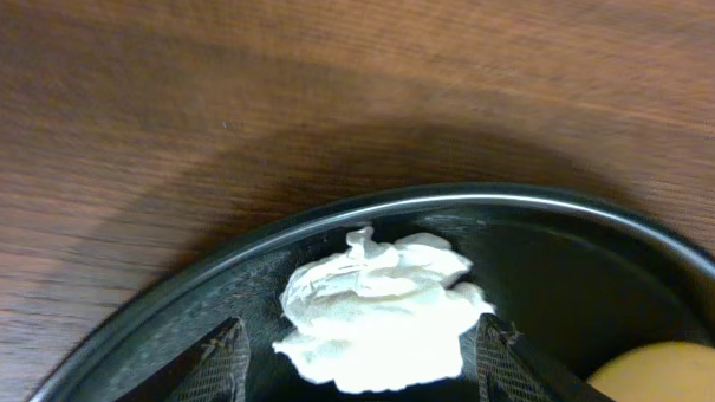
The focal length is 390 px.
- viewer distance to the surface at (309,370): 12.6 cm
- camera depth of the crumpled white napkin at (382,312): 12.4 cm
- measured depth of the surface at (625,383): 14.0 cm
- lens-to-surface at (605,331) distance: 15.9 cm
- the surface at (361,53) distance from viewpoint: 13.8 cm
- nearest pick (the surface at (82,146), the surface at (612,118)): the surface at (82,146)
- depth of the surface at (324,123): 14.0 cm
